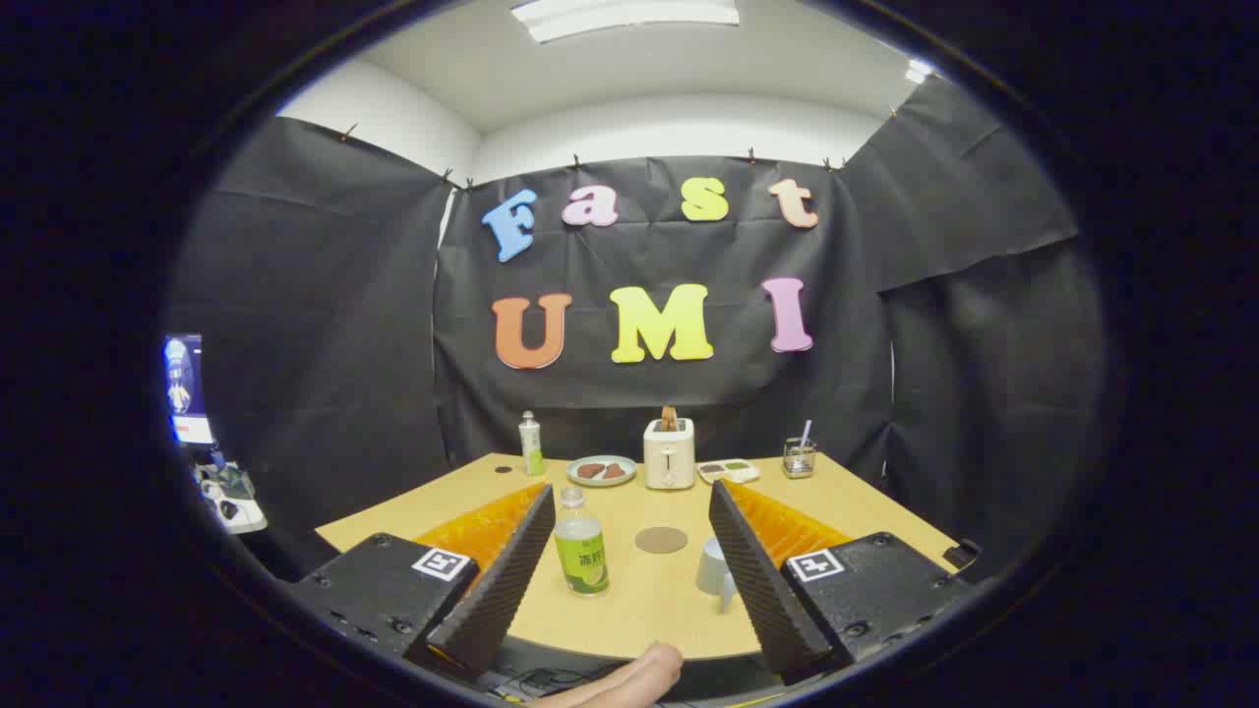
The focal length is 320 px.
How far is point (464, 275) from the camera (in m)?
1.089
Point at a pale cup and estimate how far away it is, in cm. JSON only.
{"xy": [715, 567], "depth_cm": 29.5}
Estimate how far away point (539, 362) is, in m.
1.066
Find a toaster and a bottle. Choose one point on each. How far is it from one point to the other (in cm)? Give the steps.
Toaster: pixel (668, 454), depth ≈ 70.0 cm
Bottle: pixel (580, 545), depth ≈ 28.6 cm
Offset across the image ≈ 13.3 cm
Depth offset = 70.0 − 28.6 = 41.4 cm
Distance = √(offset across the image² + depth offset²) = √(13.3² + 41.4²) = 43.5 cm
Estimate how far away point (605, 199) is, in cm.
110.0
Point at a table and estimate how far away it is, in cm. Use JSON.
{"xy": [866, 510], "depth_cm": 44.0}
